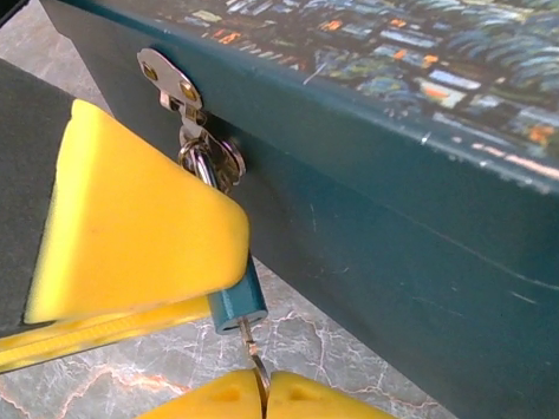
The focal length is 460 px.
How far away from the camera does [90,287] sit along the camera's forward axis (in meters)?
0.066

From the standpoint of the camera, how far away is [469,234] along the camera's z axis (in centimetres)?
5.9

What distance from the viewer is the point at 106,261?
68 millimetres

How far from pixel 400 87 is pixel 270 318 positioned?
0.475 ft

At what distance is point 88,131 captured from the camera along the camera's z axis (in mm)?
70

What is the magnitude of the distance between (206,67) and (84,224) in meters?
0.038

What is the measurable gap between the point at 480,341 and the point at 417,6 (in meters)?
0.055

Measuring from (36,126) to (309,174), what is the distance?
0.151 feet

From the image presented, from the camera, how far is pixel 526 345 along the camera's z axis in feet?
0.223

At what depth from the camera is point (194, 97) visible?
9.6 cm

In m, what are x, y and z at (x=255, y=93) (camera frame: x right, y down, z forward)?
(-0.004, -0.019, 0.078)

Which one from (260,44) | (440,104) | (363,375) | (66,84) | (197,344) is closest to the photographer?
(440,104)

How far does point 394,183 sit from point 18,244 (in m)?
0.053

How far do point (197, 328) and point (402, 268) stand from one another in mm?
147

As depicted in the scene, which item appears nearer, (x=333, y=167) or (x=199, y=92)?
(x=333, y=167)

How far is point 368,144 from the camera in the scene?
0.063 metres

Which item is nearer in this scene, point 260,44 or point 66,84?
point 260,44

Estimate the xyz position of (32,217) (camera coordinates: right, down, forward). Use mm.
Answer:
(-36, 1, 65)

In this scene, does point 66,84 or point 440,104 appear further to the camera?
point 66,84

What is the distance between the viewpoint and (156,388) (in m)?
0.206

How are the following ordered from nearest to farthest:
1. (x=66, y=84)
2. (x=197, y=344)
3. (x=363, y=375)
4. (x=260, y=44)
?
(x=260, y=44)
(x=363, y=375)
(x=197, y=344)
(x=66, y=84)

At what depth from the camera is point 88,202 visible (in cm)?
6.7

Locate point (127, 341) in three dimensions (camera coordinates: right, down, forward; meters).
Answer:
(-0.076, 0.066, 0.227)
